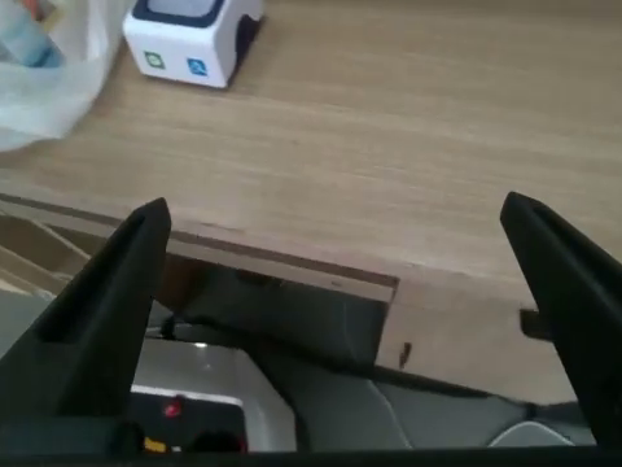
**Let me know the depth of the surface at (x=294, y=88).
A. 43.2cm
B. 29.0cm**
A

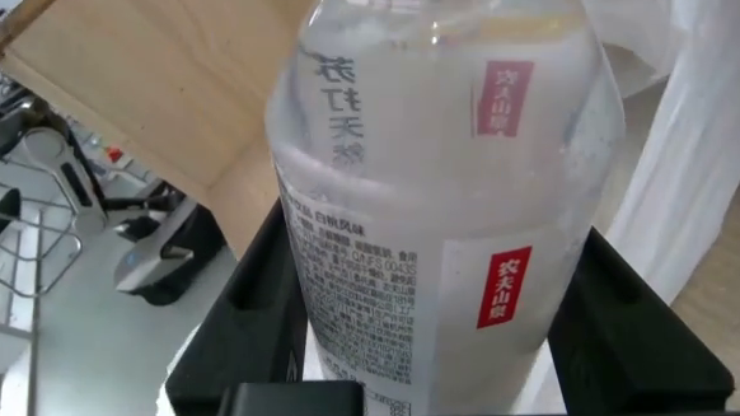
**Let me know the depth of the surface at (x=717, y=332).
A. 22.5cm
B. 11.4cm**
A

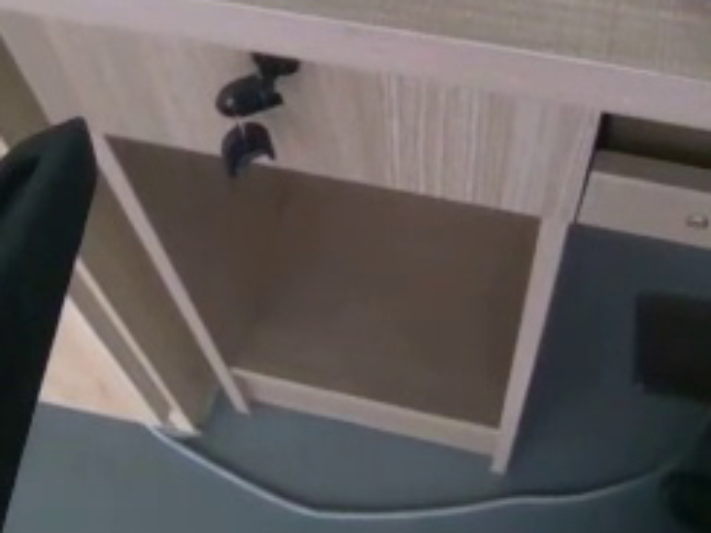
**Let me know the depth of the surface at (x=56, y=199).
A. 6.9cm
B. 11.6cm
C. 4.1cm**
B

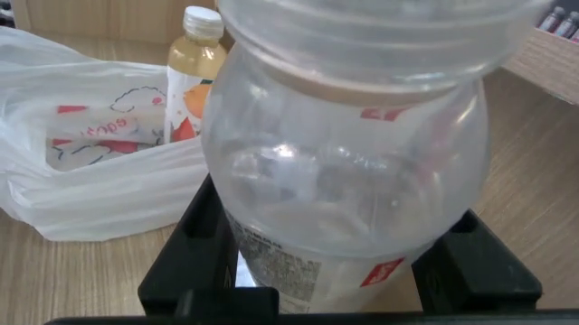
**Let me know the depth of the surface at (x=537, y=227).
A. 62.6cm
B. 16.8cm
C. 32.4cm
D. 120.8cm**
C

